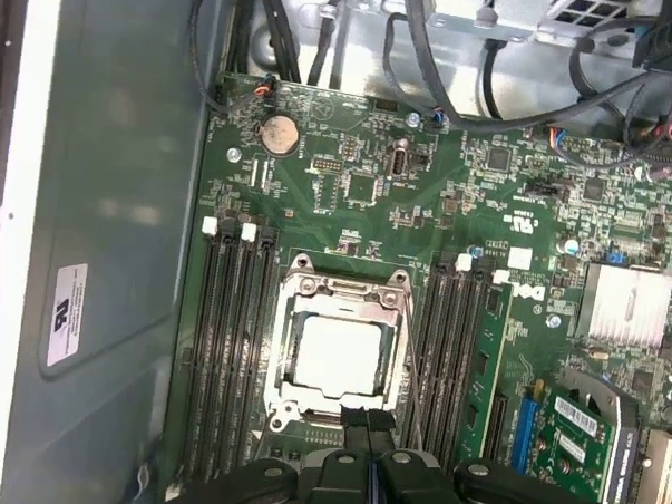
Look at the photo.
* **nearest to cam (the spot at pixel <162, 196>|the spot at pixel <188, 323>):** the spot at pixel <162, 196>
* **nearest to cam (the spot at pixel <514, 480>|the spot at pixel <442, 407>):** the spot at pixel <514, 480>
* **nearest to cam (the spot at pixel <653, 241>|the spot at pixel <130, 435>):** the spot at pixel <130, 435>
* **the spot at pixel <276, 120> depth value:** 24 centimetres
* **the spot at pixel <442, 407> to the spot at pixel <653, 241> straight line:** 16 centimetres
